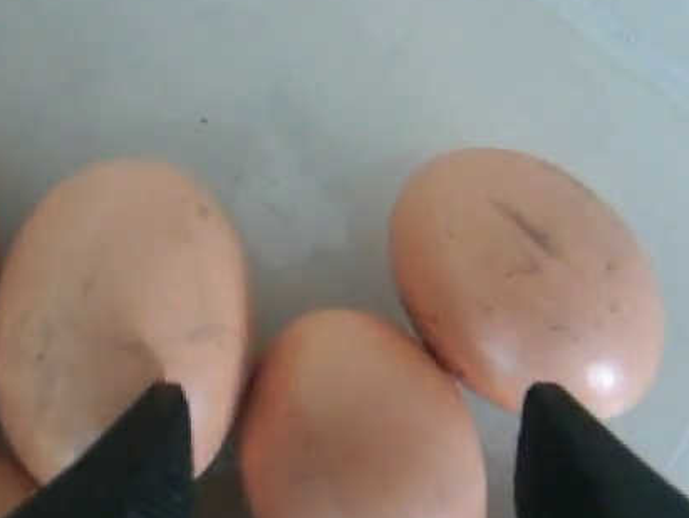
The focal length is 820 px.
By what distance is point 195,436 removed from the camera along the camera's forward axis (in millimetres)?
133

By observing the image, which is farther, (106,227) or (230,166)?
(230,166)

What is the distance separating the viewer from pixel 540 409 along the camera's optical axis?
10.7 centimetres

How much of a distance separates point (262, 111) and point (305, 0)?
0.026 meters

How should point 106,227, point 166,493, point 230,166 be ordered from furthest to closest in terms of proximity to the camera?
1. point 230,166
2. point 106,227
3. point 166,493

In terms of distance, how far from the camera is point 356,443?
137mm

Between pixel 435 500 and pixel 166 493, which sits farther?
pixel 435 500

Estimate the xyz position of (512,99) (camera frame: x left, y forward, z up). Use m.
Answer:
(-0.038, 0.185, 0.036)

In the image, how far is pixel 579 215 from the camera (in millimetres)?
138

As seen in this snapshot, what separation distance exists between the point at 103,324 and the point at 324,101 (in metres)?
0.075

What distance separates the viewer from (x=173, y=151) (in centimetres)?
17.0

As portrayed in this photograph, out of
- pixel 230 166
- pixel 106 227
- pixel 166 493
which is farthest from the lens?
pixel 230 166

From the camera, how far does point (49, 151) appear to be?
0.165m

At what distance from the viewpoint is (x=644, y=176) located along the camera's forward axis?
192 mm

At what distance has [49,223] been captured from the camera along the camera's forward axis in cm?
12.4

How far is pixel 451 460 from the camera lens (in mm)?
139

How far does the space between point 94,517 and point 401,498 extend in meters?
0.062

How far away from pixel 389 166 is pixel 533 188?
4.7cm

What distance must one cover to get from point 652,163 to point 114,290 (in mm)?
130

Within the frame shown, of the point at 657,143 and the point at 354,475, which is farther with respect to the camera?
the point at 657,143

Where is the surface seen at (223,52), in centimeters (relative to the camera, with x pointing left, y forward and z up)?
(2.5, 17.1, 4.3)

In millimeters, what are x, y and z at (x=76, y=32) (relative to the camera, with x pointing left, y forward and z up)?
(53, 165, 45)

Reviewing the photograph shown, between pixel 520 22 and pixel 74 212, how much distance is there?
0.111 meters
